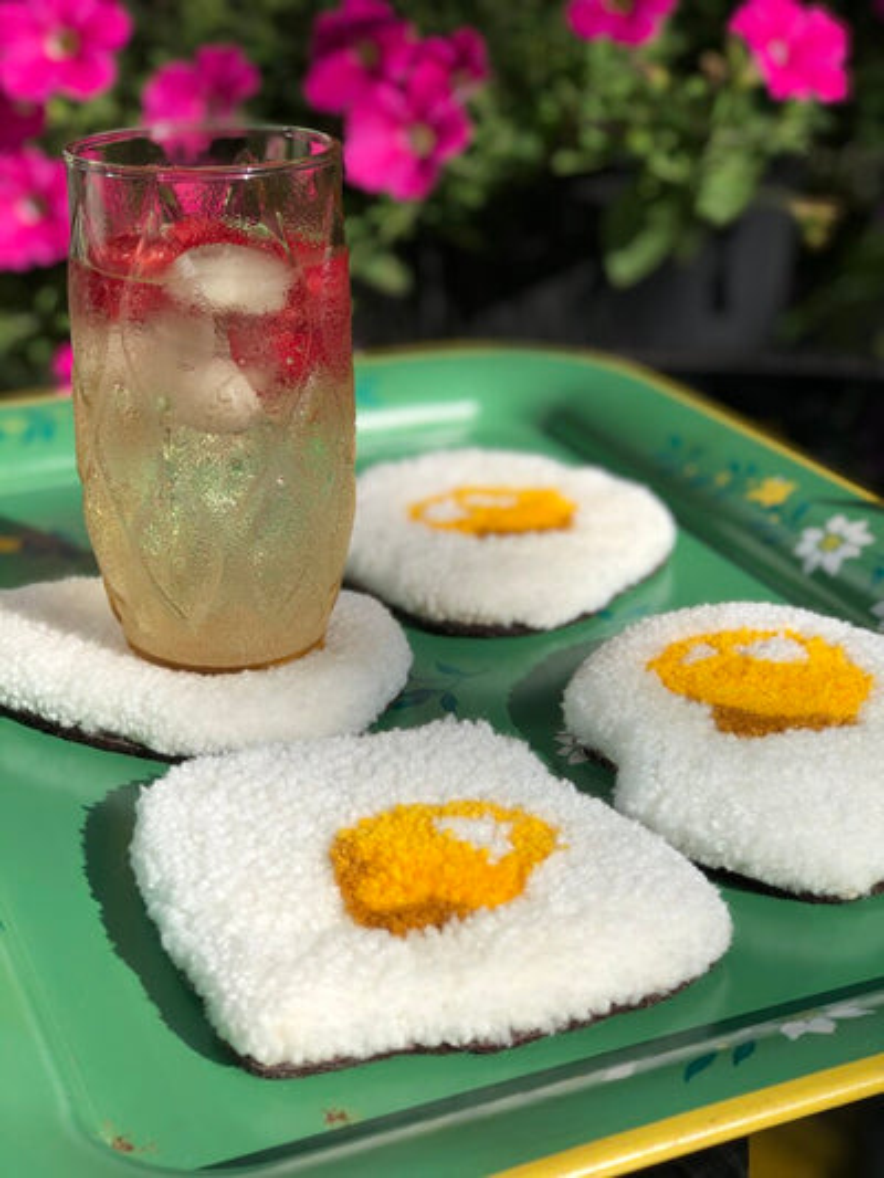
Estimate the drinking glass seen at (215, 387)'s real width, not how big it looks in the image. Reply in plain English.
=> The real-world width of the drinking glass seen at (215, 387) is close to 6.7 centimeters.
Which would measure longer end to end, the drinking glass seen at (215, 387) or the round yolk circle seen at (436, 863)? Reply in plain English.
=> Size-wise, of the drinking glass seen at (215, 387) and the round yolk circle seen at (436, 863), the bigger one is the drinking glass.
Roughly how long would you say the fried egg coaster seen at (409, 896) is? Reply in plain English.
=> Judging from the image, the fried egg coaster seen at (409, 896) is about 12.6 centimeters long.
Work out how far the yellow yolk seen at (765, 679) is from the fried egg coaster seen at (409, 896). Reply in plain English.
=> From the yellow yolk seen at (765, 679) to the fried egg coaster seen at (409, 896) it is 12.1 centimeters.
